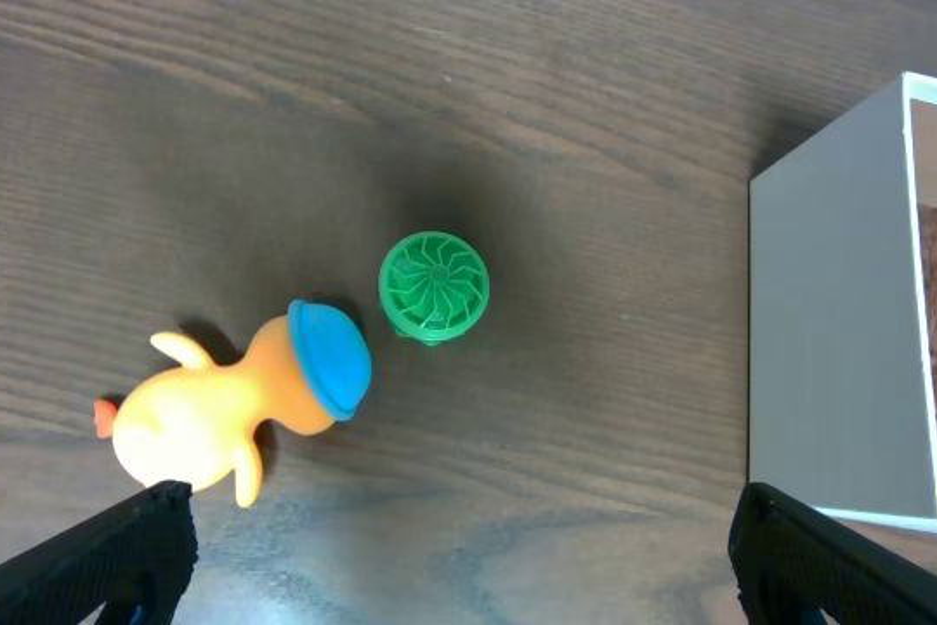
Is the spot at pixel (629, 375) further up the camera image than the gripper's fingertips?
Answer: Yes.
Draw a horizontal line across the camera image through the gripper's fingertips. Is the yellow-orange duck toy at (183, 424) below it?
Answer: No.
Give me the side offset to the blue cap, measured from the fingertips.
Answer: About 4.8 cm left, I think.
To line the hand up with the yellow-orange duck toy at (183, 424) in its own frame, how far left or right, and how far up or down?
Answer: It's 10.1 cm left and 5.8 cm down.
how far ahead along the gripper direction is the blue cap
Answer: Around 12.7 cm to go.
